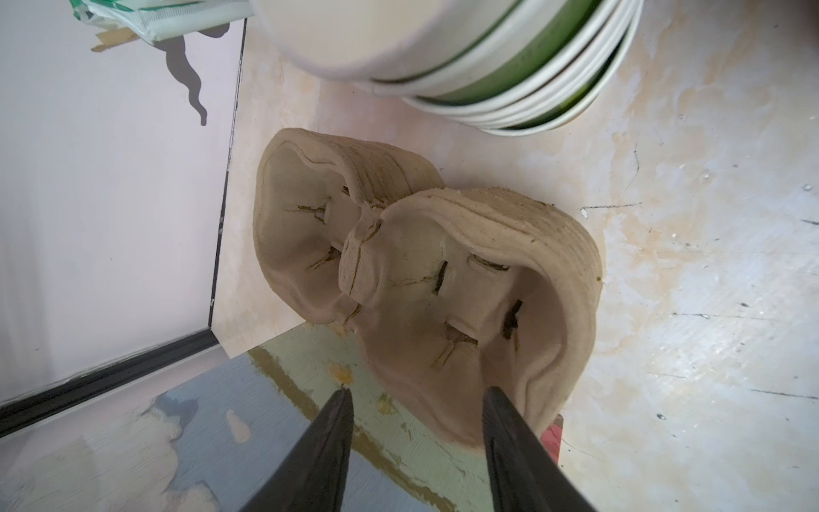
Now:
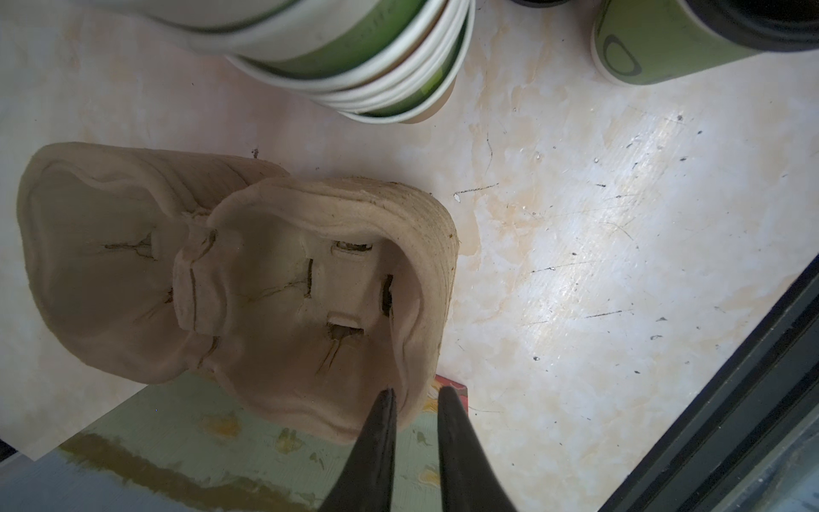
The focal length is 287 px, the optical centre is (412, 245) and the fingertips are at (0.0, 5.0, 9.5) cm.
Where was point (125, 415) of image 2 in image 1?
[283, 343]
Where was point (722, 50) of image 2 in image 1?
out of view
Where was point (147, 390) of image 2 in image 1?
[298, 328]
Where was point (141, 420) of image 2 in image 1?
[292, 349]
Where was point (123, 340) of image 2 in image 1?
[297, 281]
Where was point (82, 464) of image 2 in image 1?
[258, 368]
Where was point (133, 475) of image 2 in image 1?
[284, 388]
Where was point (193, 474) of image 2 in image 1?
[318, 403]
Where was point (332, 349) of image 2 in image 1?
[447, 350]
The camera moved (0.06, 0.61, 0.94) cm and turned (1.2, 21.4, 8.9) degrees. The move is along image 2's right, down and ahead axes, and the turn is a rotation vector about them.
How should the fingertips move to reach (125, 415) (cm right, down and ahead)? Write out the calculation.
In image 1: (283, 343)
Lens distortion: small
Without the rotation = (283, 343) rotated by (-1.2, -21.4, -8.9) degrees = (143, 414)
Shift in x = 143 - 125 = 18 px
Pixels from centre = 143 - 412 = -269 px
Depth = (focal length · move right - pixels from centre · move ahead) / shift = (287 · 0.06 - (-269) · 0.94) / 18 = (17.22 - (-252.86)) / 18 = 270.08 / 18 = 15.0 cm
Right of the camera ≈ -15.0 cm
Down from the camera ≈ 8.4 cm
Offset = (right, down, depth) - fingertips = (-15.0, 8.4, 15.0) - (0.0, 5.0, 9.5) = (-15.0, 3.4, 5.5) cm
Is that point where the fingertips would close? no
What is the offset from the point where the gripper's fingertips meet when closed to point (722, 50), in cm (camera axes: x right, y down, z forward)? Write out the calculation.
In image 1: out of view, so can't triangulate
Depth by eye ≈ 10.8 cm
Right of the camera ≈ 11.7 cm
Down from the camera ≈ -6.9 cm
Offset = (right, down, depth) - fingertips = (11.7, -6.9, 10.8) - (0.0, 5.0, 9.5) = (11.7, -11.9, 1.3) cm
Is that point where the fingertips would close? no
